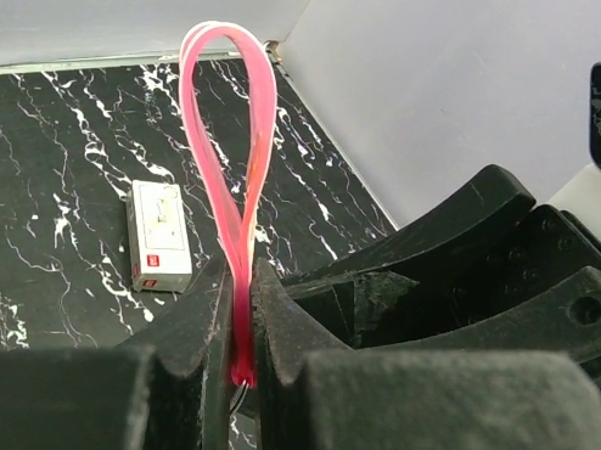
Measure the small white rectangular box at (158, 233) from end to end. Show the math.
Real span ≈ 11.6 cm
Opposite edges: (156, 182), (162, 289)
Apparent span = √((162 - 156)² + (289 - 182)²) = 107 px
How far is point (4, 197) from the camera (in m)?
0.469
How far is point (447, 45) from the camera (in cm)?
65.1
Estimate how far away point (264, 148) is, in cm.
10.8
